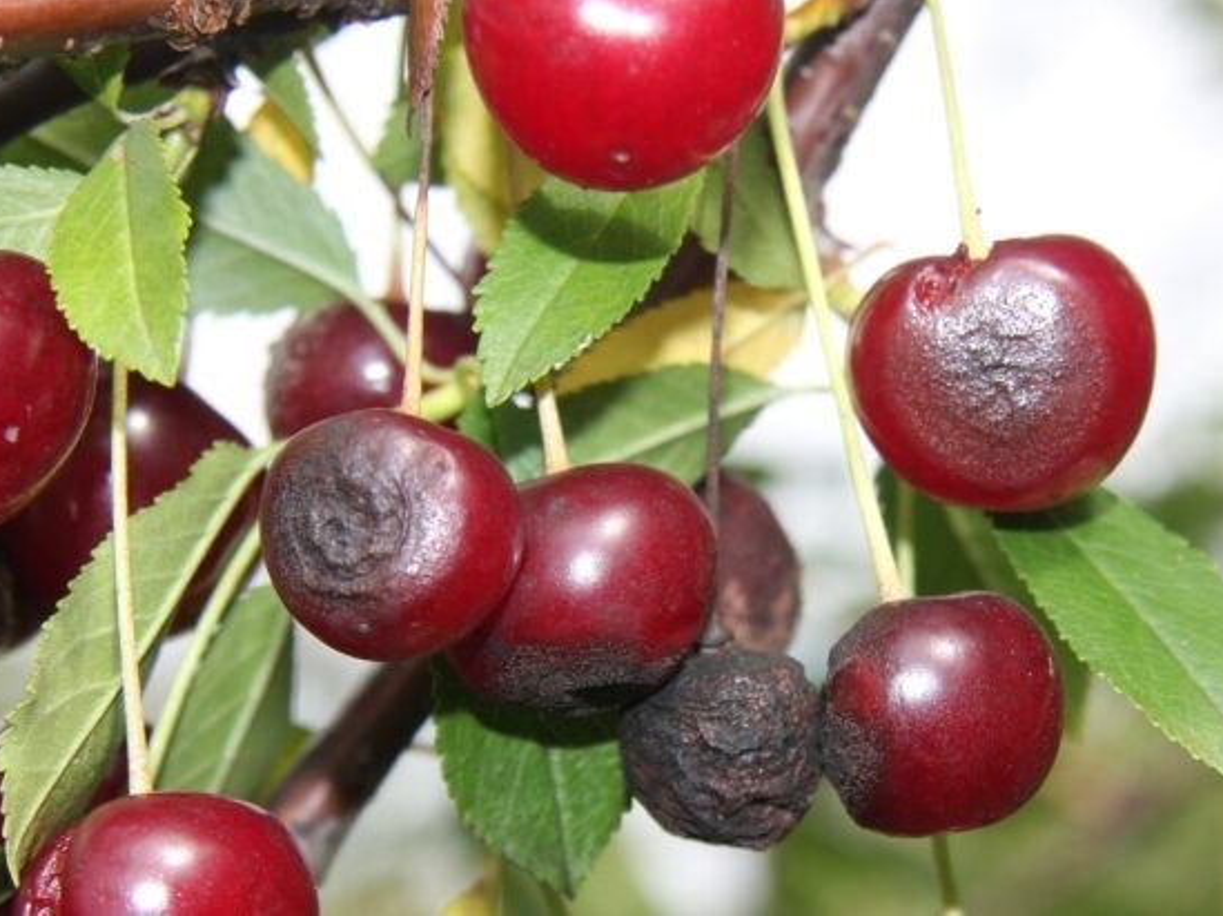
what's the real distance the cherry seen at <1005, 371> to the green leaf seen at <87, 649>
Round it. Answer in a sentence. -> My estimate is 6 centimetres.
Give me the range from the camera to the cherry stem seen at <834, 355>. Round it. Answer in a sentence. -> I'd estimate 21 centimetres.
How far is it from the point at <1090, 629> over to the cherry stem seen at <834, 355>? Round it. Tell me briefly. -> approx 3 centimetres
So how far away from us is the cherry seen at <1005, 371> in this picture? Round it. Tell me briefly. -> 20 centimetres from the camera.
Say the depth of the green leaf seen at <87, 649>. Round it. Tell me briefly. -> Estimated at 20 centimetres.
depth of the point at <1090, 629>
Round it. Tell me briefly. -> 21 centimetres or so.
